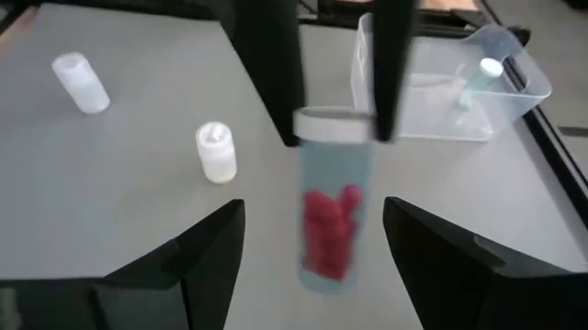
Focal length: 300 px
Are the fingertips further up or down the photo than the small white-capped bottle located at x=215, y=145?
down
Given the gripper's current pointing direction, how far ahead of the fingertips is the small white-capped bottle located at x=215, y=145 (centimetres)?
15.4 cm
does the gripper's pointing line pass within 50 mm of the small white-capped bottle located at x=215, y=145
no
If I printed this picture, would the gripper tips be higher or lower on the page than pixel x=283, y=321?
higher
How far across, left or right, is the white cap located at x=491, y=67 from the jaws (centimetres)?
22.5 cm to the right
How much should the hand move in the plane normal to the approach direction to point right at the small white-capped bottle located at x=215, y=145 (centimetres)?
7.8 cm to the left, 2.2 cm down
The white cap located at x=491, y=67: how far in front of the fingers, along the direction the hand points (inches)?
10.7 in
